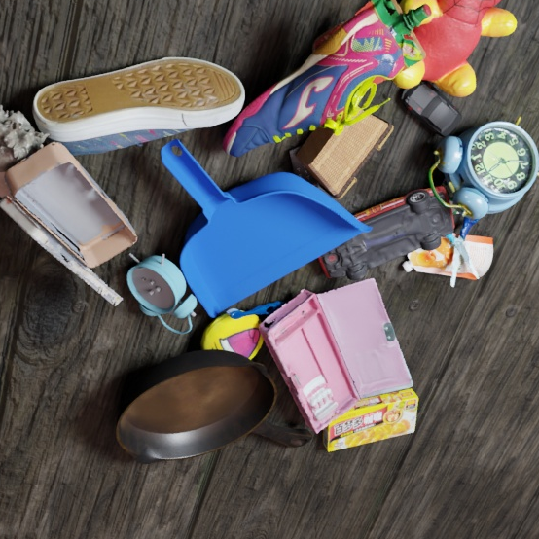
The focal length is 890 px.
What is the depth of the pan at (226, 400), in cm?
128.0
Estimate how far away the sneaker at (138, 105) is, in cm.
100.9
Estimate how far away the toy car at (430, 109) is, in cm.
113.3
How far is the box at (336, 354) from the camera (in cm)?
128.1
